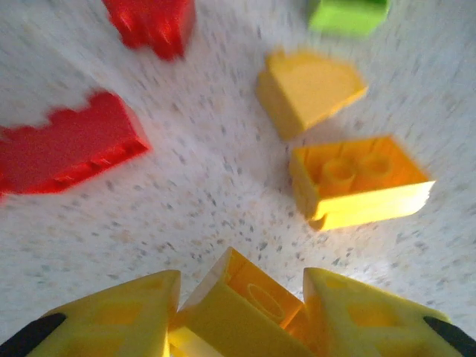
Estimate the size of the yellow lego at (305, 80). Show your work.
Real size ≈ 3.8 cm
Edges: (263, 106), (339, 61)
Size in the image = √((339 − 263)² + (106 − 61)²) = 88 px
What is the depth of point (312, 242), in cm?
14.2
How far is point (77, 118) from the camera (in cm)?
10.3
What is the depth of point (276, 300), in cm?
9.0
